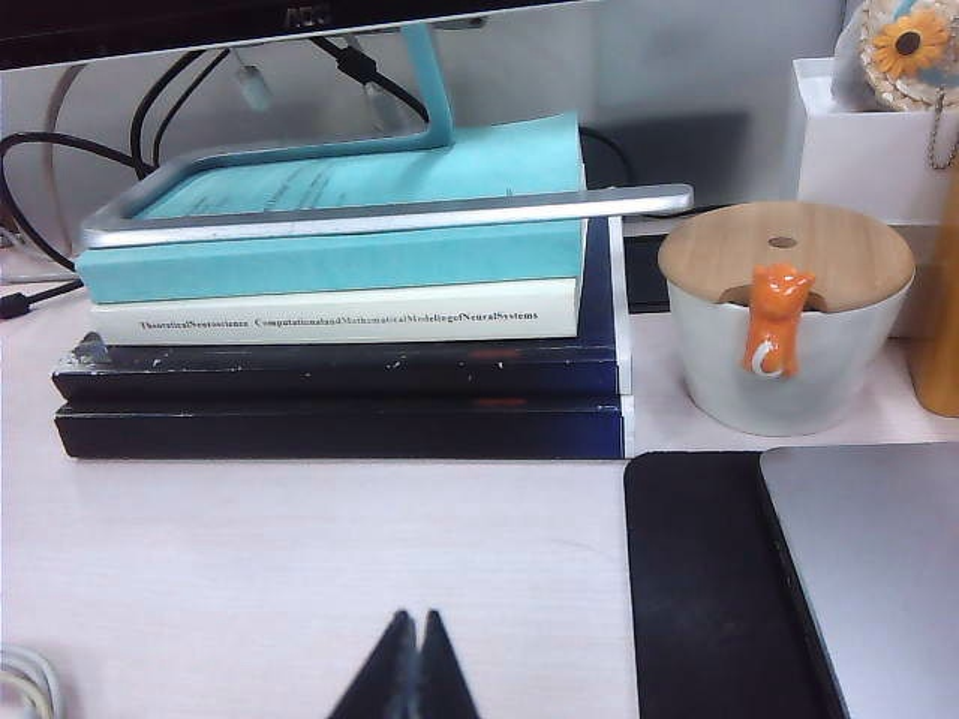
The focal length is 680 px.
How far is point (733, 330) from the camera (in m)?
0.287
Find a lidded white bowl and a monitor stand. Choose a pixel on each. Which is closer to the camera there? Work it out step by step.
Lidded white bowl: at (782, 321), depth: about 26.0 cm
Monitor stand: at (376, 210), depth: about 34.0 cm
Compare the depths: 26.0 < 34.0
Closer to the camera: lidded white bowl
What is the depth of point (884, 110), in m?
0.319
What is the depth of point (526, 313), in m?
0.321
